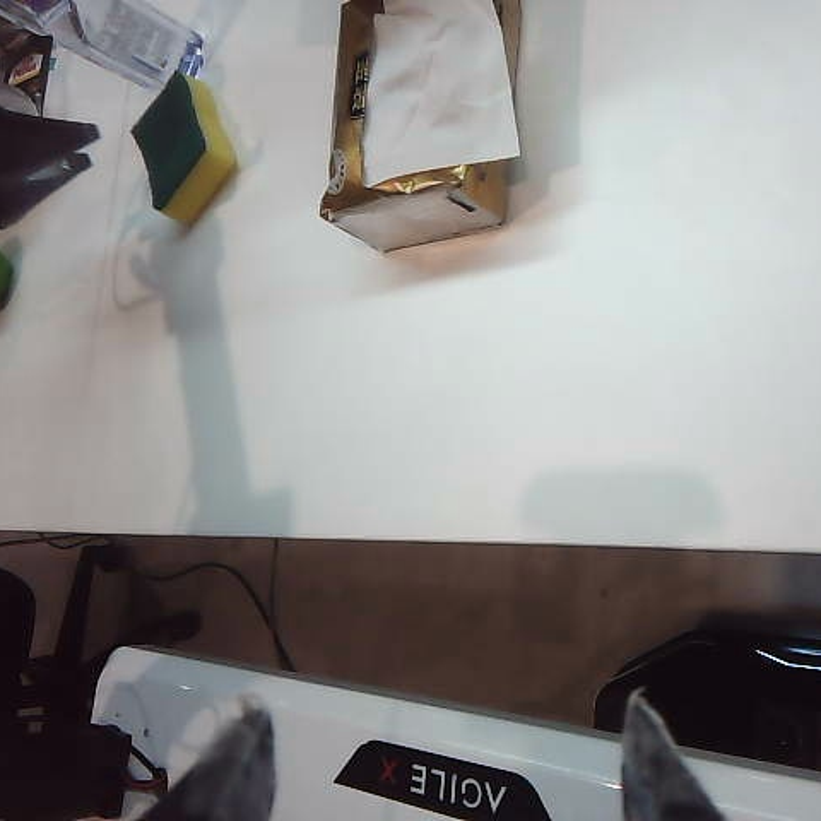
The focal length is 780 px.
Ignoring left-right and up-down, how far ahead of the fingers along the tool axis is the tissue pack located at (x=437, y=204)? (Unit: m) Reply in plain English.
Roughly 0.352 meters.
teleop check: sideways distance from claw to the tissue pack located at (x=437, y=204)? (Unit: m) Reply in plain English.
Looks like 0.046 meters to the left.
